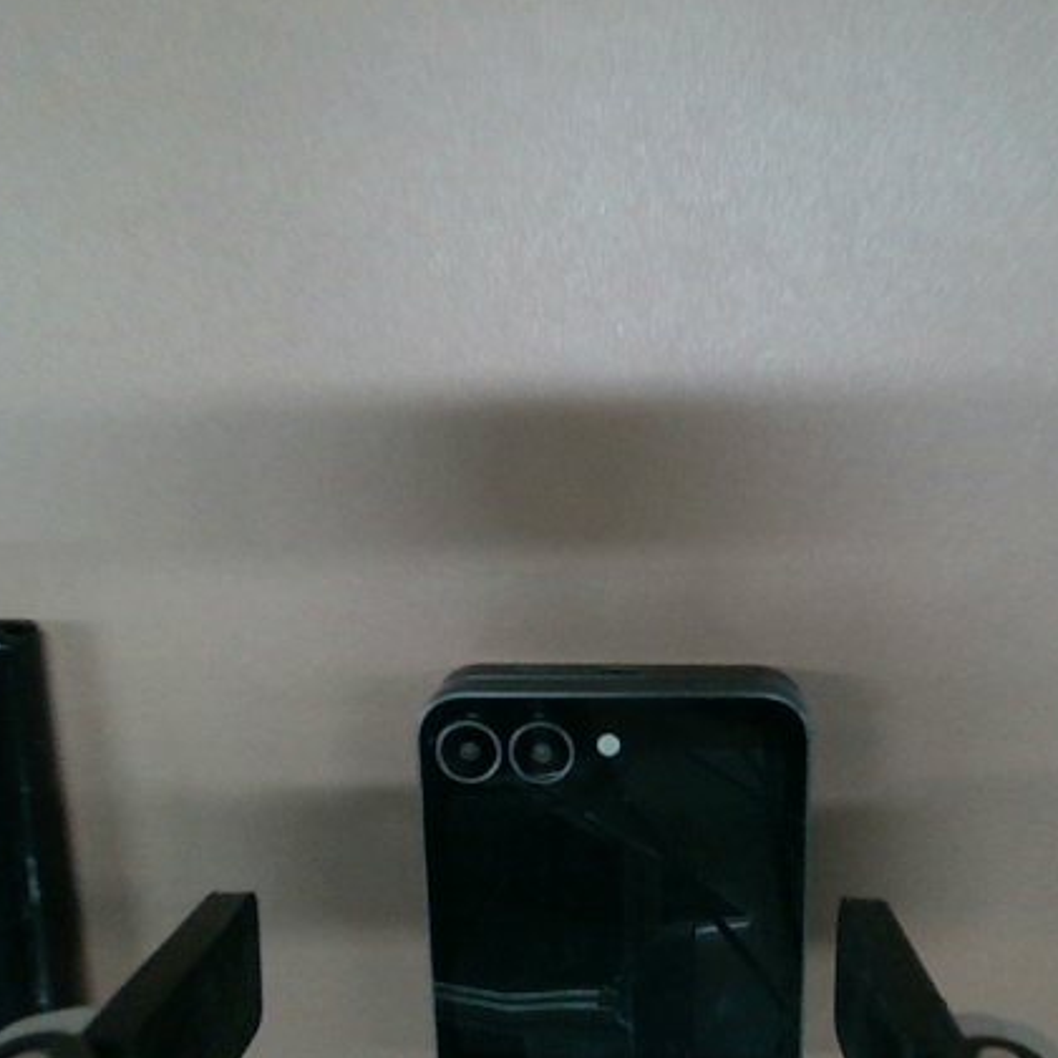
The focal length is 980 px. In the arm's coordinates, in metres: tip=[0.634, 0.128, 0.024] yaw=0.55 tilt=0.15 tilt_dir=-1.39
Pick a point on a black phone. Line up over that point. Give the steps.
Black phone: at (613, 875)
Where the gripper would land: (558, 882)
Error right in the image ≈ 0.010 m
Error up in the image ≈ 0.001 m
Image right, in the arm's axes = (cos(yaw), sin(yaw)) = (cos(0.55), sin(0.55)) = (0.853, 0.523)
Image up, in the arm's axes = (-sin(yaw), cos(yaw)) = (-0.523, 0.853)
Move = error right × image right + error up × image up = 0.010 × (0.853, 0.523) + 0.001 × (-0.523, 0.853) = (0.008, 0.006) m
New position = tip + move = (0.634, 0.128) + (0.008, 0.006) = (0.642, 0.134) m
Length of the move = √(0.008² + 0.006²) = 0.010 m
Lined up before the move (within 0.02 m)? 0.010 < 0.02, so yes
